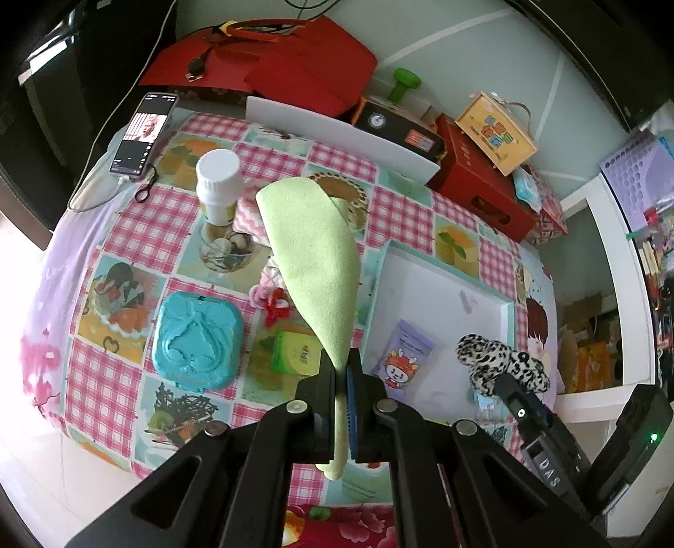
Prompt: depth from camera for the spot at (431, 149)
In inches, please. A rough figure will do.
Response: Approximately 17 inches.

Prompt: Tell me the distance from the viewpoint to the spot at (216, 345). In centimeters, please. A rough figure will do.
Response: Approximately 20 centimeters.

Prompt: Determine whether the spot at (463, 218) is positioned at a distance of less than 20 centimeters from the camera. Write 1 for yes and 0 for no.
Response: 0

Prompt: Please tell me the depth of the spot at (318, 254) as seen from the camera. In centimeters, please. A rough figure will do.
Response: Approximately 10 centimeters.

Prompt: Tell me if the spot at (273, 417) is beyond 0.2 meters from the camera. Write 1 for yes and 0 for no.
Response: 0

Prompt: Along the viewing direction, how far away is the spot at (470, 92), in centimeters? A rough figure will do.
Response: Approximately 49 centimeters.

